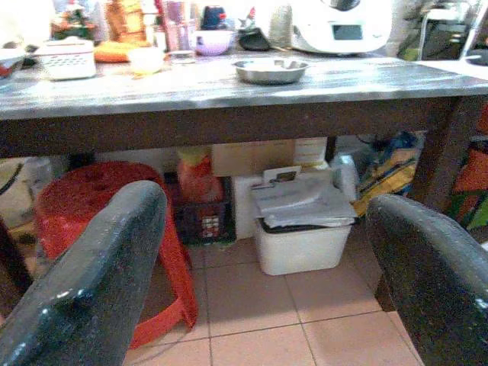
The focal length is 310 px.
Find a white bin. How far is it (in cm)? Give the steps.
Location: (306, 251)
Opposite edges: (257, 247), (342, 252)
Apparent span = √((342 - 257)² + (252 - 247)²) = 85 px
Actual span ≈ 30.5 cm
Depth = focal length × actual span / apparent span = 310 × 30.5 / 85 = 111.2 cm
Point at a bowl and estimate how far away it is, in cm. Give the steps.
Location: (267, 72)
Opposite edges: (236, 71), (304, 71)
Apparent span = 304 - 236 = 68 px
Actual span ≈ 12.9 cm
Depth = focal length × actual span / apparent span = 310 × 12.9 / 68 = 58.8 cm
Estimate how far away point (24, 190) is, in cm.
102.2
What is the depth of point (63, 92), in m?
0.553
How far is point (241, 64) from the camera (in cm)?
63.4
